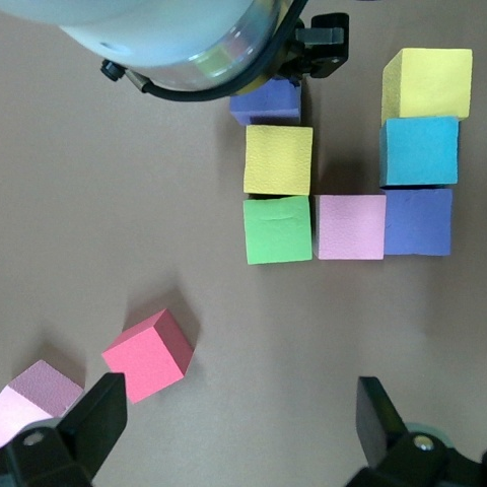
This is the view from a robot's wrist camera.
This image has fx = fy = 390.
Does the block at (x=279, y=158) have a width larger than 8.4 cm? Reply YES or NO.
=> NO
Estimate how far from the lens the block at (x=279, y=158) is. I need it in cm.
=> about 35.0 cm
